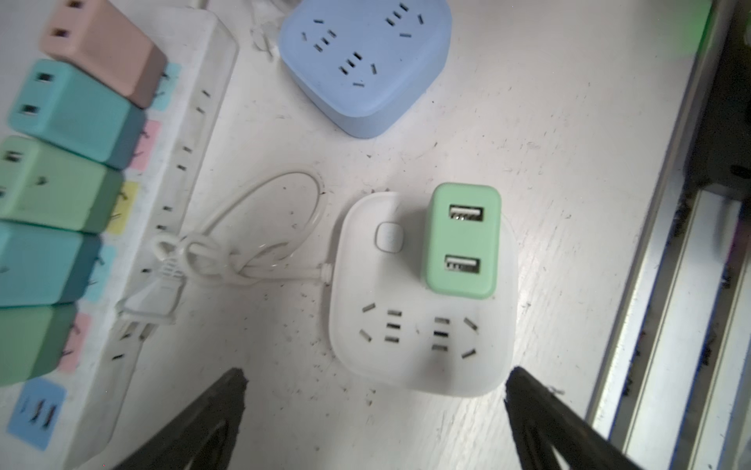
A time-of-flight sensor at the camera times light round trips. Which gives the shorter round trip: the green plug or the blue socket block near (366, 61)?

the green plug

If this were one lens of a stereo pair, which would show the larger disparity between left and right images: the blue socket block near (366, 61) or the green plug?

the green plug

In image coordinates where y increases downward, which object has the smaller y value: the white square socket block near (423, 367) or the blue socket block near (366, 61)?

the blue socket block

